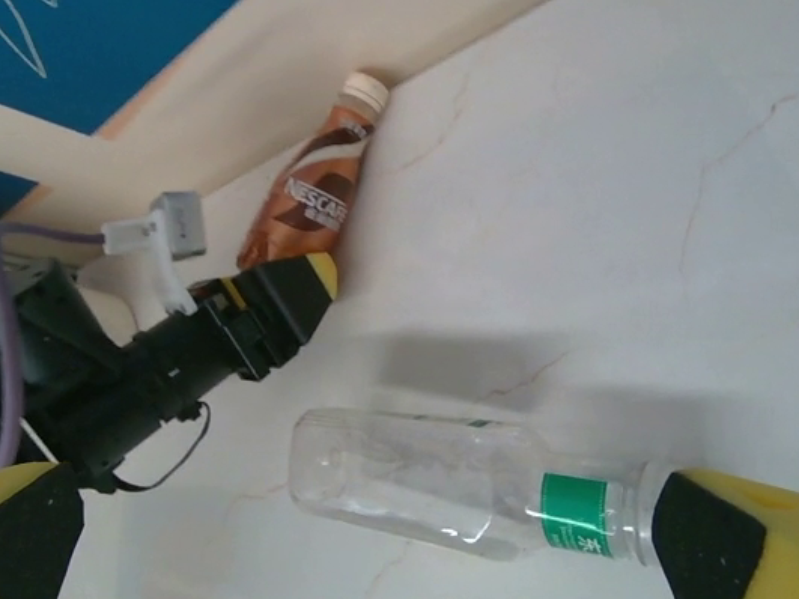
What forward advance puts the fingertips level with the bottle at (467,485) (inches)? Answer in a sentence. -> Along the tool axis, the bottle at (467,485) sits beyond the tool tip by 5.4 inches.
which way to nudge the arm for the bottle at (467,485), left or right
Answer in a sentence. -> The side of the gripper that the bottle at (467,485) is on is the right.
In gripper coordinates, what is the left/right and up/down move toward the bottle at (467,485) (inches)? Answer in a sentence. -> The alignment correction needed for the bottle at (467,485) in the gripper frame is 1.9 inches to the right and 5.4 inches down.
